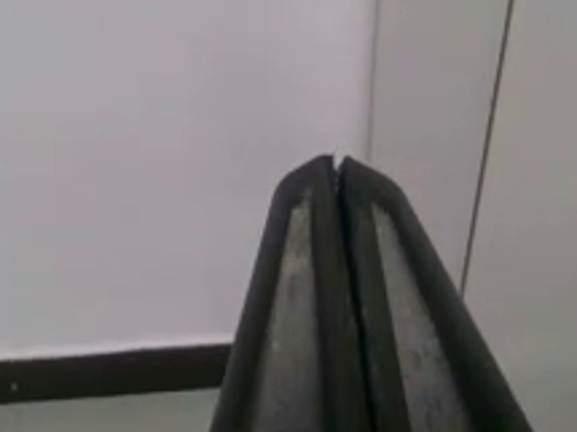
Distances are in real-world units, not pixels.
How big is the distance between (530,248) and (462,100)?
0.420 feet

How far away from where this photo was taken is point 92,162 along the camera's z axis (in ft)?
2.61

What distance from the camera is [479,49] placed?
46.5cm

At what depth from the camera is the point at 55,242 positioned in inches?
33.34

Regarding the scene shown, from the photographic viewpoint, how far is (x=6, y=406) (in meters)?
0.96

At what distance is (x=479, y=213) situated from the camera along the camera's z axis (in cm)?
53.1

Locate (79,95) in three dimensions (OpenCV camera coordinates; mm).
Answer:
(-186, -106, 753)

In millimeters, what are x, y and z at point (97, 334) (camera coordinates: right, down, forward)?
(-210, 128, 931)

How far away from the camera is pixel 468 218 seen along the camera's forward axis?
53.9cm

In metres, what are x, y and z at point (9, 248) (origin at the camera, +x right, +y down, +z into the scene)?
(-0.278, 0.032, 0.843)

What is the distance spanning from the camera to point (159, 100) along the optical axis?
767mm

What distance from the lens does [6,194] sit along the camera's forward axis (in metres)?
0.80

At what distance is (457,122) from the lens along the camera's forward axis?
1.625 ft
